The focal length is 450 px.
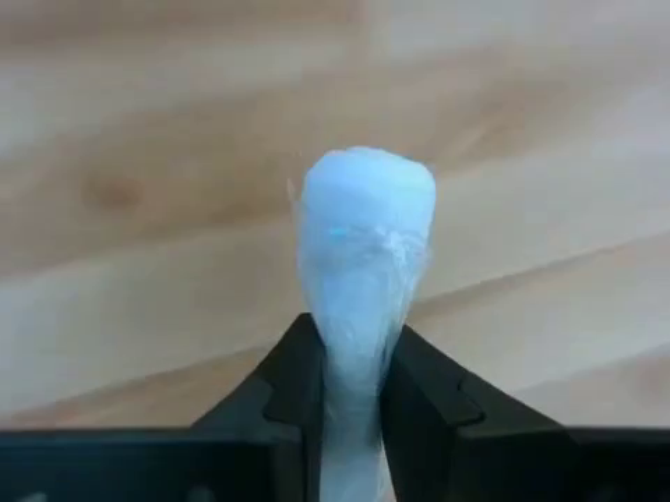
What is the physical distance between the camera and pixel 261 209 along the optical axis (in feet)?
0.51

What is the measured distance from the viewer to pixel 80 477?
0.03 meters

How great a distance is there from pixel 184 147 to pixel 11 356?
91 mm

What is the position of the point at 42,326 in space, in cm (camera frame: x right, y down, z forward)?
(-9.8, 2.6, 14.4)

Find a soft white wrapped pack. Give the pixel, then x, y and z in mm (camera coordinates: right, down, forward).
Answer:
[365,230], at (6, -4, 93)

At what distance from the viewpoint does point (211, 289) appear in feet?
0.51

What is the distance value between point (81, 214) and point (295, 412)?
11.7 cm

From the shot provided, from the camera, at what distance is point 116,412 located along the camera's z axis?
152mm

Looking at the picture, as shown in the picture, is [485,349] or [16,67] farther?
[485,349]

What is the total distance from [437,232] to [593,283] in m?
0.07

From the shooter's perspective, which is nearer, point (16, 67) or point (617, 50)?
point (16, 67)

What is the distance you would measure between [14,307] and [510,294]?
0.583ft

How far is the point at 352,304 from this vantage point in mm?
89

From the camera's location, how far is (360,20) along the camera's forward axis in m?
0.15

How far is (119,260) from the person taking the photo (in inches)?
5.78

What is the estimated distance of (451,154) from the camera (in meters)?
0.17

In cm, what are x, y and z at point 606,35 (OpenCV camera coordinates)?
(10.0, -8.0, 17.4)
